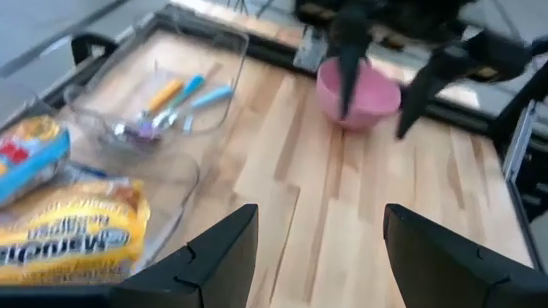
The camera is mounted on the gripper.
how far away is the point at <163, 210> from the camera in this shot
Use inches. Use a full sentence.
The camera is separated from the point at <163, 210> by 16 in.
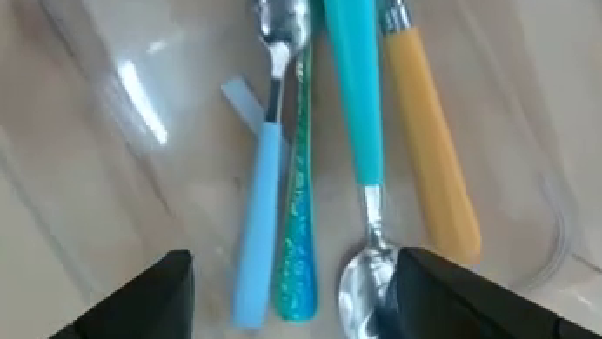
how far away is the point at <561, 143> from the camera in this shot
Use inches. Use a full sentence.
The camera is separated from the point at <561, 143> by 10 in.
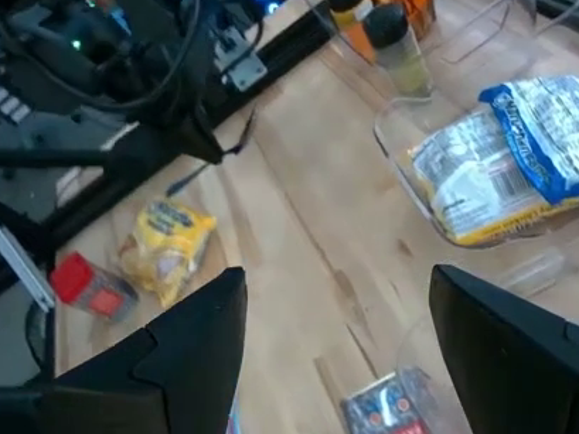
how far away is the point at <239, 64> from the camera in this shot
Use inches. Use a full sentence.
The camera is separated from the point at <239, 64> by 28 in.
